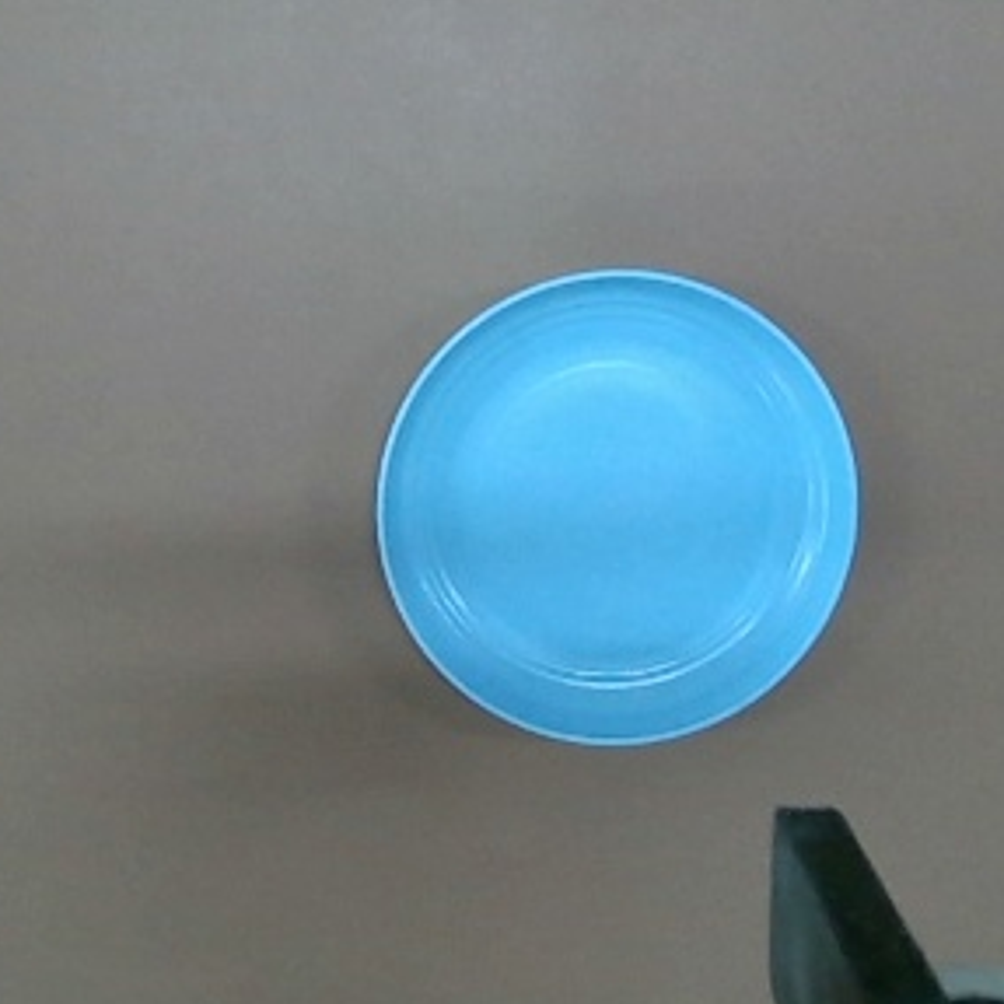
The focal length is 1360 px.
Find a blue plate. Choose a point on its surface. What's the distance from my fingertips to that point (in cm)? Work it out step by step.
Where the fingertips would meet: at (376, 839), depth ~ 16.4 cm
Blue plate: at (617, 467), depth ~ 57.1 cm
Forward = object depth - fingertip depth = 57.1 - 16.4 = 40.7 cm
Right of the fingertips ~ 7.6 cm
Down from the fingertips ~ -0.3 cm
Total distance = sqrt(forward**2 + right**2 + down**2) = sqrt(40.7**2 + 7.6**2 + (-0.3)**2) = 41.4 cm
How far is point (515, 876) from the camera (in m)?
0.59
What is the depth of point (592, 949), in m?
0.59
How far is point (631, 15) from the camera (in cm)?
56.4
